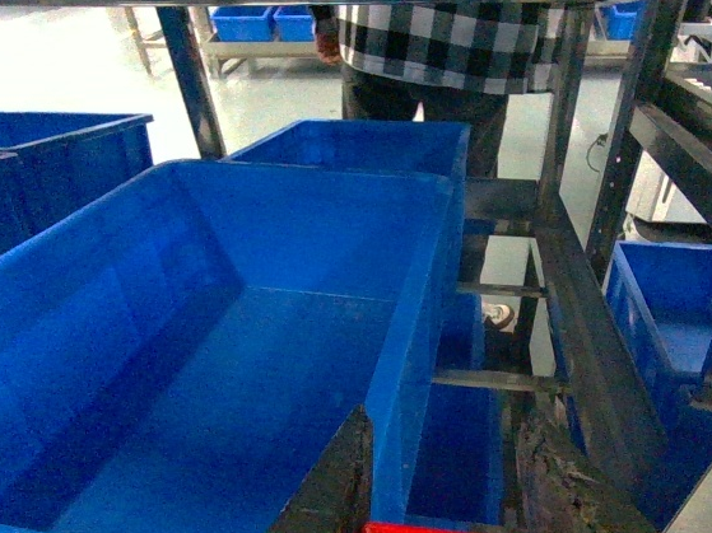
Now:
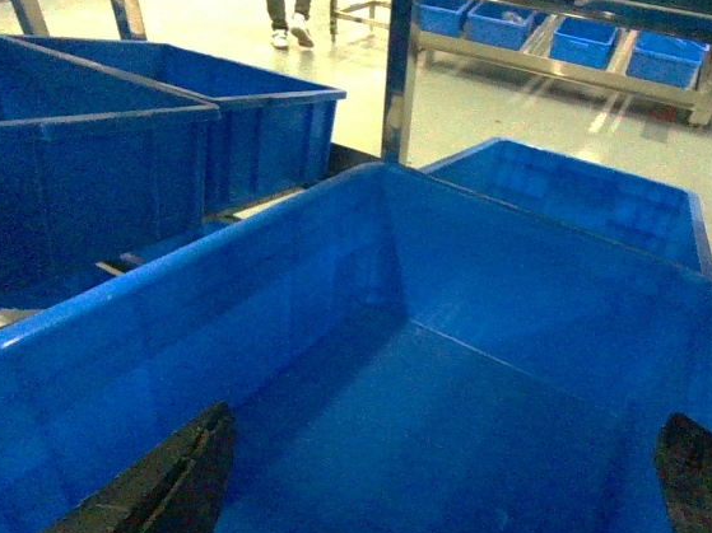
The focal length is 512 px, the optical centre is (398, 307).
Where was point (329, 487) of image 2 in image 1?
[195, 422]
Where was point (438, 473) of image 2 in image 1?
[284, 386]
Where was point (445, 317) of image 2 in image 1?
[270, 274]
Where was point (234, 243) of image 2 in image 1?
[40, 250]
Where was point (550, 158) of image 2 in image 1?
[350, 125]
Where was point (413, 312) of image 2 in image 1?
[246, 279]
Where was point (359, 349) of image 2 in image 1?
[205, 320]
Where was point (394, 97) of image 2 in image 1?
[198, 110]
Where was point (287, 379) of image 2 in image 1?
[144, 359]
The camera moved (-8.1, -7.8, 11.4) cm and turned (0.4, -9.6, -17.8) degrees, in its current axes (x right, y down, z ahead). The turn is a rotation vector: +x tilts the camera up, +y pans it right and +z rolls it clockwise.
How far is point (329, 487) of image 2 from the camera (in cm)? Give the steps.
Match in image 1: (195, 422)
Lens distortion: small
Without the rotation = (195, 422) rotated by (-0.4, 9.6, 17.8) degrees = (263, 368)
Shift in y = 368 - 487 = -119 px
Pixels from centre = 368 - 307 = 61 px
Depth = (focal length * move down - pixels from centre * move ahead) / shift = (512 * (-7.8) - 61 * 11.4) / (-119) = (-3993.6 - 695.4) / (-119) = -4689 / (-119) = 39.4 cm
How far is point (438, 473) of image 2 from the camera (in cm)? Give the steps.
Match in image 1: (284, 386)
Lens distortion: small
Without the rotation = (284, 386) rotated by (-0.4, 9.6, 17.8) degrees = (352, 363)
Shift in y = 363 - 473 = -110 px
Pixels from centre = 363 - 307 = 56 px
Depth = (focal length * move down - pixels from centre * move ahead) / shift = (512 * (-7.8) - 56 * 11.4) / (-110) = (-3993.6 - 638.4) / (-110) = -4632 / (-110) = 42.1 cm
